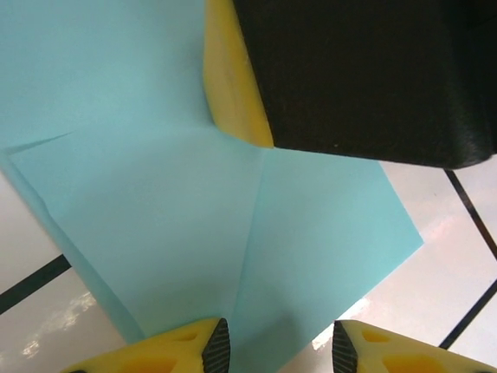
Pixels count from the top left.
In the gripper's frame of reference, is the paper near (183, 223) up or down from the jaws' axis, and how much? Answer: Move 26 millimeters up.
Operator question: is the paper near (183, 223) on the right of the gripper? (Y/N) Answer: N.
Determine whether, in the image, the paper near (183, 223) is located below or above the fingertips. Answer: The paper near (183, 223) appears above the fingertips in the image.
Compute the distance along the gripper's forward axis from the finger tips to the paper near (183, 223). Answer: 16 millimeters from the fingertips.
